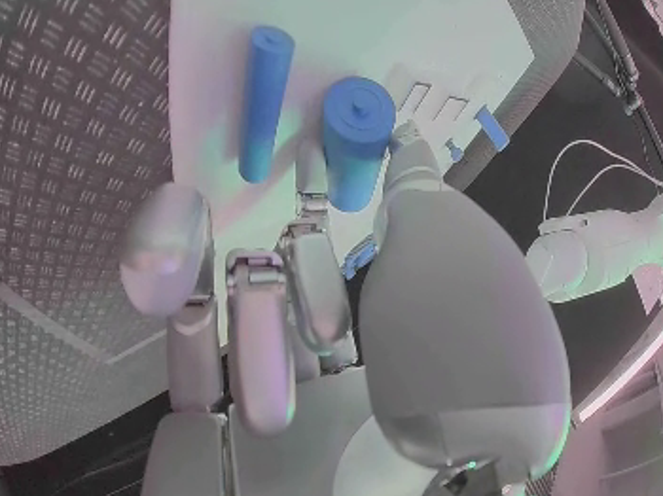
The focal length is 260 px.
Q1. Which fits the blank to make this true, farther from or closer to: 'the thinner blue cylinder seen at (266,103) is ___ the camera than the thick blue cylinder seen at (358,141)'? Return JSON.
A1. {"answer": "closer to"}

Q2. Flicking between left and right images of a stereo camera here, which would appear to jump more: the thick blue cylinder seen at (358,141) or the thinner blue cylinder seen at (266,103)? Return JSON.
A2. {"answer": "the thinner blue cylinder"}

